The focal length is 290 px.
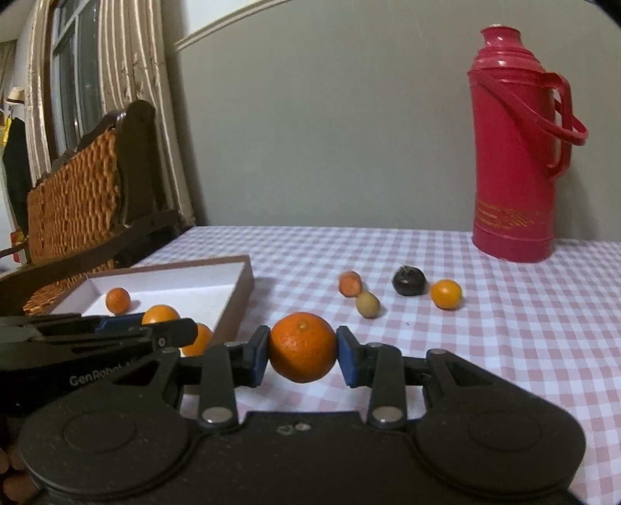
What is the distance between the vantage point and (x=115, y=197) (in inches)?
25.04

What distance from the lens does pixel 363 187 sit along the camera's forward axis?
569 mm

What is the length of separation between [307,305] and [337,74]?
1.490 feet

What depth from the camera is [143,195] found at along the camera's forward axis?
2.244 feet

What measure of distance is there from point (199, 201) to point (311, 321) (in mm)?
758

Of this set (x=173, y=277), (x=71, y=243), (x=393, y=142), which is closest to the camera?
(x=173, y=277)

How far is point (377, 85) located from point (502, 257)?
38.2 centimetres

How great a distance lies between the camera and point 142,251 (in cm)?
66.5

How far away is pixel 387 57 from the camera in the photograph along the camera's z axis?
0.430m

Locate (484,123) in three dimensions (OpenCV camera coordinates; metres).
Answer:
(0.263, -0.201, 0.323)

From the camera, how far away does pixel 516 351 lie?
208 millimetres

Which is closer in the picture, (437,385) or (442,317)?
(437,385)

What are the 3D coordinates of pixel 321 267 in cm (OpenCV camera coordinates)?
(2.7, 0.8, 43.4)

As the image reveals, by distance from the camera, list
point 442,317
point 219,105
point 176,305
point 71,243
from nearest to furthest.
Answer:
point 442,317 → point 176,305 → point 219,105 → point 71,243

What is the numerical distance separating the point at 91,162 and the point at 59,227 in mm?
455

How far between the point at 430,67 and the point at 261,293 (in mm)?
494

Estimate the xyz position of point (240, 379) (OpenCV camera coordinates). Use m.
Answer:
(-0.022, 0.042, 0.097)

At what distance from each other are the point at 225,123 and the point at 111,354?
0.682 metres

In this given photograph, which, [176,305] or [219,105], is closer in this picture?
[176,305]

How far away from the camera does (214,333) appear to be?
9.62 inches

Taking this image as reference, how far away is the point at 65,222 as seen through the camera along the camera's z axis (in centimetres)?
85.8

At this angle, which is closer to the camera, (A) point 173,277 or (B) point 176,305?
(B) point 176,305

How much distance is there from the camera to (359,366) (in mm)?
97
